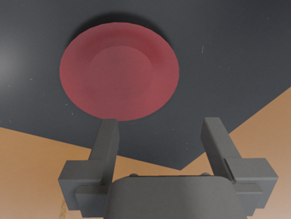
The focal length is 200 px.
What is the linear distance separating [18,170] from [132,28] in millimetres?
1840

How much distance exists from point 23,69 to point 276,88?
52.0 cm

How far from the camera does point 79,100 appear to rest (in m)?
0.393

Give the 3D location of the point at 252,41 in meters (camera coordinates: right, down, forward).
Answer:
(0.194, -0.122, 0.365)

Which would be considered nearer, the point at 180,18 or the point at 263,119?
the point at 180,18

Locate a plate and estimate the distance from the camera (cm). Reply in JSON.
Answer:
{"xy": [119, 71], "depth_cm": 37.3}

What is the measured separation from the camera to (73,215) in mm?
2507

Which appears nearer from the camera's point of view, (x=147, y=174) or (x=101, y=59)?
(x=101, y=59)

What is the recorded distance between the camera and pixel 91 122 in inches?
18.31

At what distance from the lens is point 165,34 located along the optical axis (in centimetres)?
33.7

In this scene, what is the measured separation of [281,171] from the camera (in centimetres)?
225.9

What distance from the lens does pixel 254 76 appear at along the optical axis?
422 mm

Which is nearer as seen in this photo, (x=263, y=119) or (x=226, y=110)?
(x=226, y=110)

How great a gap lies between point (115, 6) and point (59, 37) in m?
0.102

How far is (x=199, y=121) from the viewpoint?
1.656 ft

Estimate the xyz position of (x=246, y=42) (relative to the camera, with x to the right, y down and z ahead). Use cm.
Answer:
(18.2, -12.1, 36.4)

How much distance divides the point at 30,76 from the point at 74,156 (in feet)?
4.558

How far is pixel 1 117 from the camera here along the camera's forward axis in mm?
427
